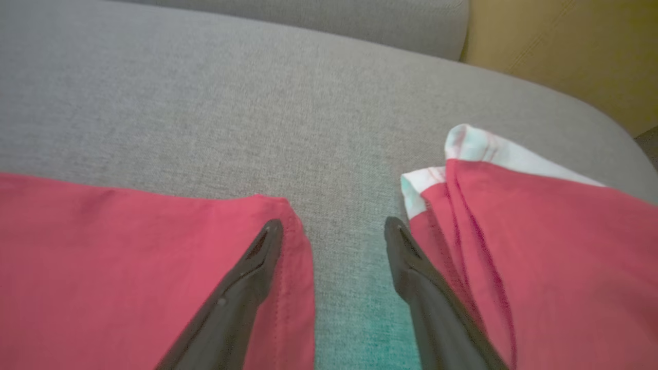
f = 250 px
Query: Could you estimate how far the bunched red-and-white cloth at 540,247 is from the camera in metres? Leave out the unit.
Result: 0.094
Query: Calculate the distance from the bunched red-and-white cloth at 540,247 to the spot at 353,335. Measure in metres. Leave out the unit.
Result: 0.082
Query: camera to the spot at 198,219 distance pls
Measure in metres. Leave out the unit.
Result: 0.113
